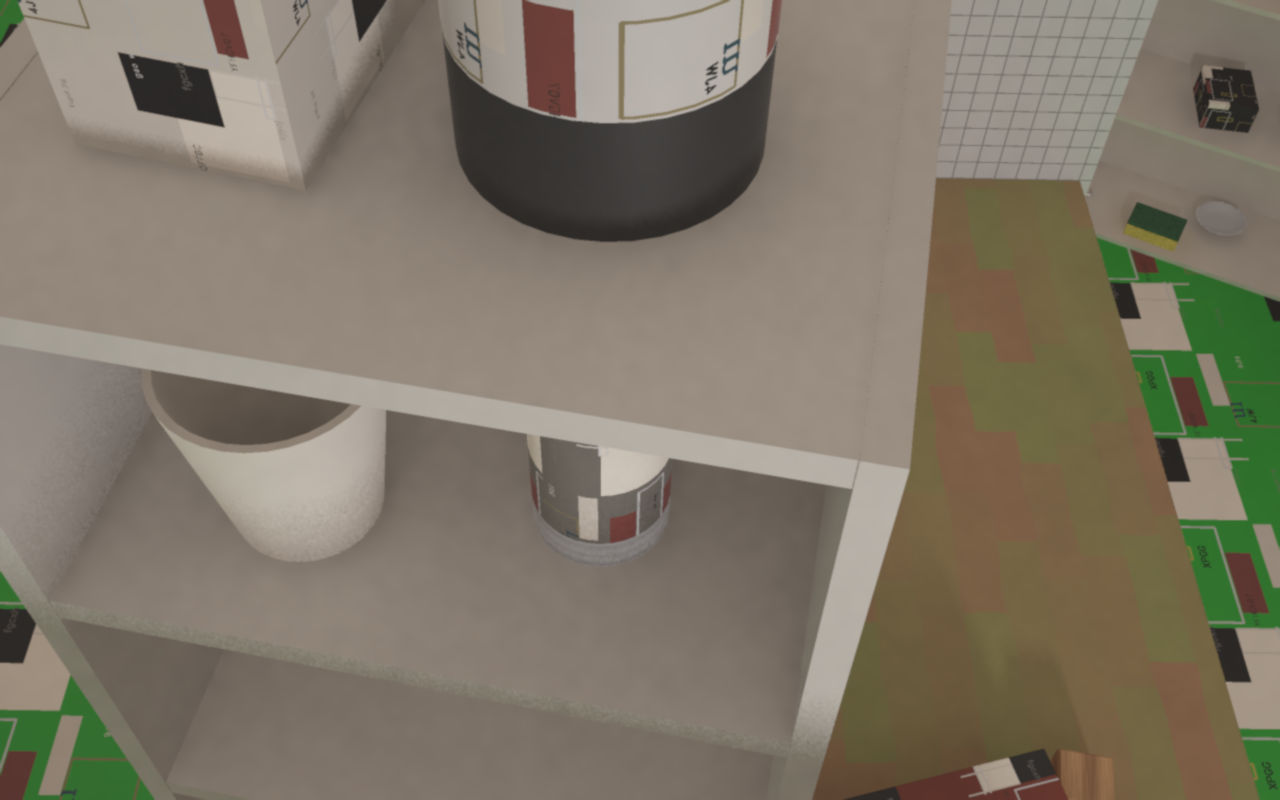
Along the camera's viewing axis, point (1034, 343) is 117.0 cm out.
Going straight from point (254, 722) to point (169, 388) covers 22.1 cm.
The additional distance from the camera to point (1193, 704), beyond point (452, 427), is 45.0 cm.
